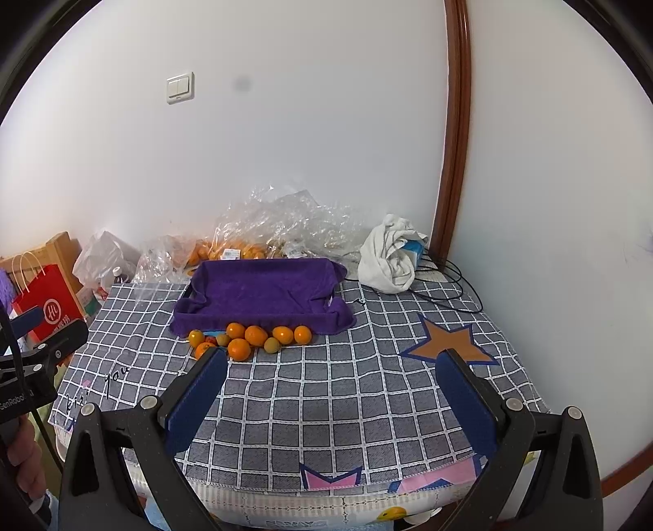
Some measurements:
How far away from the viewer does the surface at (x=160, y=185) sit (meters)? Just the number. 0.613
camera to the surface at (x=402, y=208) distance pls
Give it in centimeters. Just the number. 75.2
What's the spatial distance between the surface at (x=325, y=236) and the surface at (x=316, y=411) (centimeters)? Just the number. 48.5
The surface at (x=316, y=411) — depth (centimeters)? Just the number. 32.7
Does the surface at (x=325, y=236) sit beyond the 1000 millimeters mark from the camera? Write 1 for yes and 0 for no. 0
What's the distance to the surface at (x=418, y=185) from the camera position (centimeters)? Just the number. 71.3
